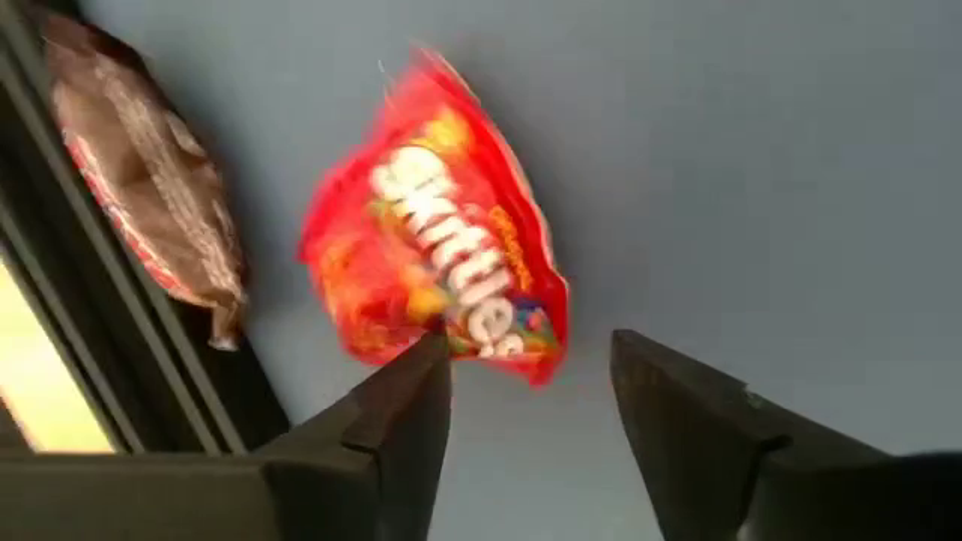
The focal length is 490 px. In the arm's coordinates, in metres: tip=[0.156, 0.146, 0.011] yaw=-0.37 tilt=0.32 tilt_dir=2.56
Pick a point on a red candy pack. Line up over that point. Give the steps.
Red candy pack: pixel (444, 278)
Going straight down, the gripper lands at: (530, 358)
Error right in the picture ≈ -0.019 m
Error up in the picture ≈ 0.018 m
Picture right, in the arm's axes = (cos(yaw), sin(yaw)) = (cos(-0.37), sin(-0.37)) = (0.932, -0.362)
Picture up, in the arm's axes = (-sin(yaw), cos(yaw)) = (0.362, 0.932)
Move = error right * picture right + error up * picture up = -0.019 * (0.932, -0.362) + 0.018 * (0.362, 0.932) = (-0.011, 0.024) m
New position = tip + move = (0.156, 0.146) + (-0.011, 0.024) = (0.145, 0.170) m
Distance to move = sqrt((-0.011)^2 + 0.024^2) = 0.026 m
Lined up before the move (within 0.02 m)? 0.026 >= 0.02, so no
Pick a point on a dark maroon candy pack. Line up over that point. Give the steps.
Dark maroon candy pack: pixel (143, 166)
Going straight down, the gripper lands at: (530, 358)
Error right in the picture ≈ -0.104 m
Error up in the picture ≈ 0.041 m
Picture right, in the arm's axes = (cos(yaw), sin(yaw)) = (cos(-0.37), sin(-0.37)) = (0.932, -0.362)
Picture up, in the arm's axes = (-sin(yaw), cos(yaw)) = (0.362, 0.932)
Move = error right * picture right + error up * picture up = -0.104 * (0.932, -0.362) + 0.041 * (0.362, 0.932) = (-0.082, 0.076) m
New position = tip + move = (0.156, 0.146) + (-0.082, 0.076) = (0.074, 0.222) m
Distance to move = sqrt((-0.082)^2 + 0.076^2) = 0.112 m
Lined up before the move (within 0.02 m)? 0.112 >= 0.02, so no
